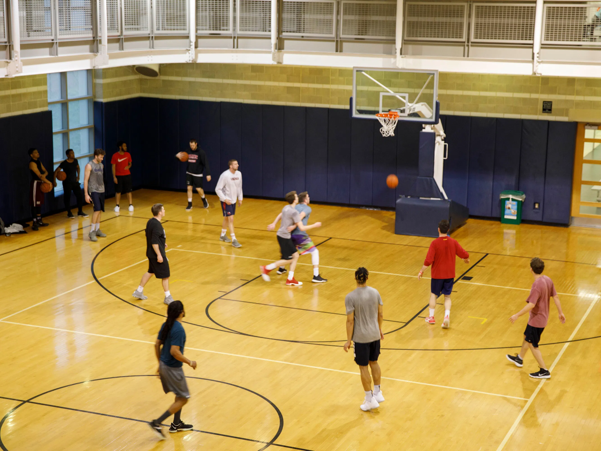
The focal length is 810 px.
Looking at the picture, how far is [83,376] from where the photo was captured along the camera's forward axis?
10.5m

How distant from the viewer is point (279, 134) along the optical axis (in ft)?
71.8

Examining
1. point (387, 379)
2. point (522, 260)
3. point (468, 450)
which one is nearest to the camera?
point (468, 450)

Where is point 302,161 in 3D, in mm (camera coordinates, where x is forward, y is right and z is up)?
(21859, 48, 1709)

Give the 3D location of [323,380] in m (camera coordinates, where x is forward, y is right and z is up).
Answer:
(10.51, 0.29, -2.00)

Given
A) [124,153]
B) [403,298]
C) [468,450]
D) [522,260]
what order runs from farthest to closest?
[124,153]
[522,260]
[403,298]
[468,450]

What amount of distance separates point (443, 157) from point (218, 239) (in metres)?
5.95

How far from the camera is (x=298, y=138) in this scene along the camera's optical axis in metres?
21.8

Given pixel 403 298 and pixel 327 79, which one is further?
pixel 327 79

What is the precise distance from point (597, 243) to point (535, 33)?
16.3 feet

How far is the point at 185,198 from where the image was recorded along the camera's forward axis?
874 inches

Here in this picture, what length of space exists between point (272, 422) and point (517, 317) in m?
3.25

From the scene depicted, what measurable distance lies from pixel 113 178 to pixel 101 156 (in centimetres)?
387

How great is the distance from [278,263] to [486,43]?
22.0ft

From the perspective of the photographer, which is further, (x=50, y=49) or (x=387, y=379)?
(x=50, y=49)

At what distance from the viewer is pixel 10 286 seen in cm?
1422

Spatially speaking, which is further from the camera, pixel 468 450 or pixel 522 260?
pixel 522 260

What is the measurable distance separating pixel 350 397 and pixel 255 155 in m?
13.0

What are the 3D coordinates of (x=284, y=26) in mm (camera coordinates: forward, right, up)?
(18313, -365, 4468)

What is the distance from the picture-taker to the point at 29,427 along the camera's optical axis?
9.11 meters

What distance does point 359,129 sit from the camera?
69.4 ft

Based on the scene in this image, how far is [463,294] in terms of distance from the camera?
46.5 feet

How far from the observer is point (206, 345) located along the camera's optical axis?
38.2 ft
